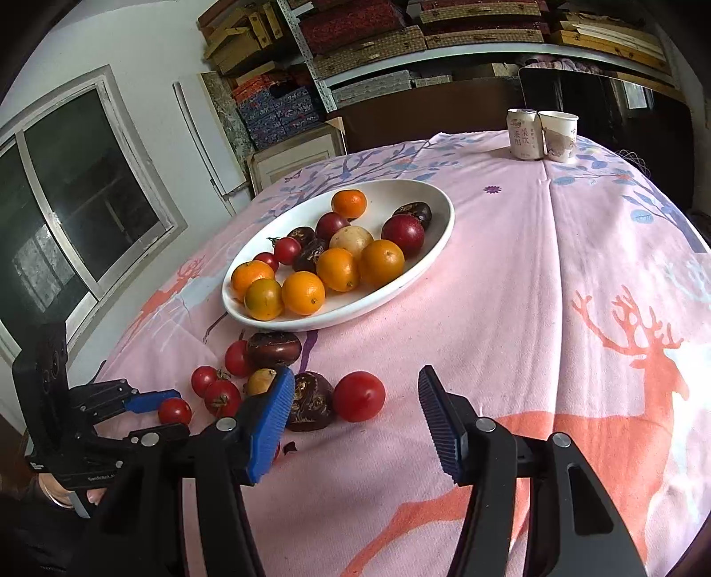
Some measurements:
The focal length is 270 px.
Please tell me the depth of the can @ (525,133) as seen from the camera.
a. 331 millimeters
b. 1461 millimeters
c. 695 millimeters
a
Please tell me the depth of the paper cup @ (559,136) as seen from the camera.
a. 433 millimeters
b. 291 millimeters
b
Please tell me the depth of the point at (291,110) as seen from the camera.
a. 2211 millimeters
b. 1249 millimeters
b
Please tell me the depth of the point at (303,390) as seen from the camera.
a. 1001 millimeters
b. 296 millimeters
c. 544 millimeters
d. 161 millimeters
d
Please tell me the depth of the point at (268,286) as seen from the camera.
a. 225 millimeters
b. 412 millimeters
a
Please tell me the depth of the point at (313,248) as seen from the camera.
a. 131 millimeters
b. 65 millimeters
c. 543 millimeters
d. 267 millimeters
d
